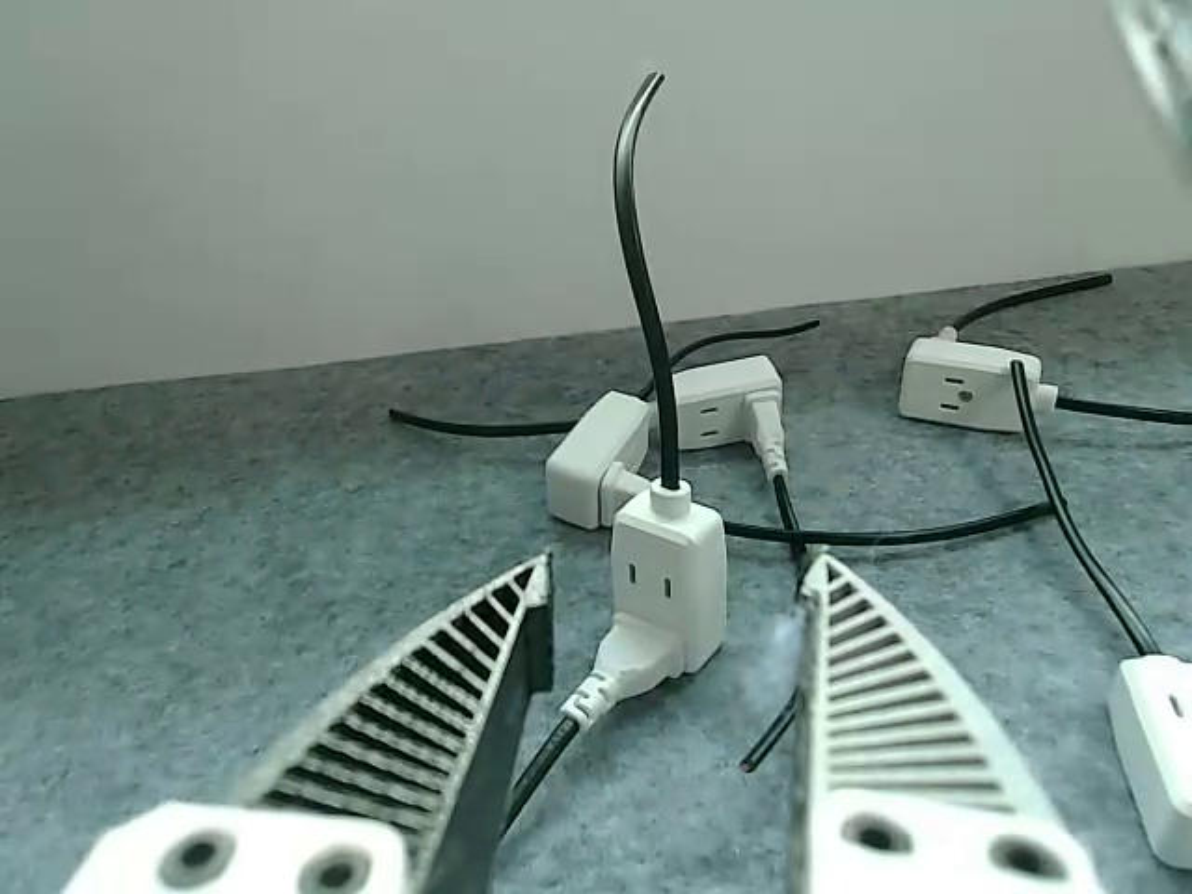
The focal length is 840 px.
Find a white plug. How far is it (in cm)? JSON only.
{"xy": [1151, 688], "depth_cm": 20.9}
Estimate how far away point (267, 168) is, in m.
0.398
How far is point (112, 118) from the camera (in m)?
0.379
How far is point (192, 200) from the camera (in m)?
0.404
